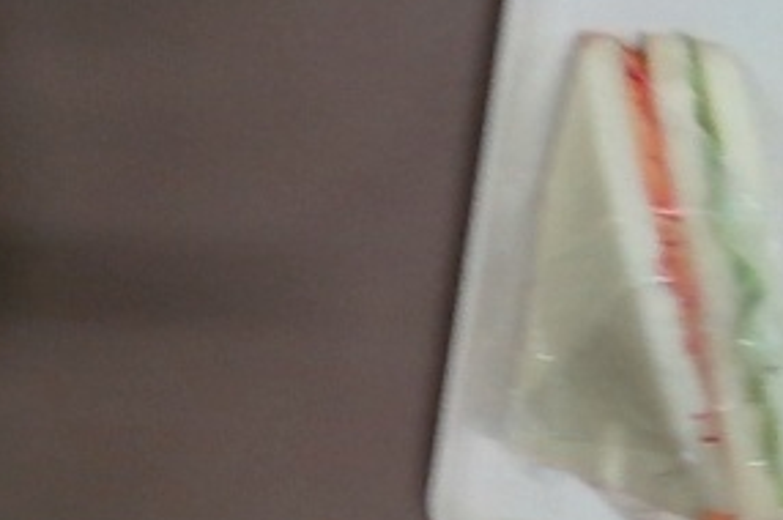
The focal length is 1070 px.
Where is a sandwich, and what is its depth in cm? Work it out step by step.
Position in the image: (652, 376)
Opposite edges: (665, 36), (665, 510)
Apparent size = 510 - 36 = 474 px
True size: about 15.5 cm
Distance from the camera = focal length * true size / apparent size = 1070 * 15.5 / 474 = 35.0 cm
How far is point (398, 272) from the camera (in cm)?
36.2
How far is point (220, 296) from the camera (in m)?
0.37
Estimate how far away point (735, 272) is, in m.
0.34
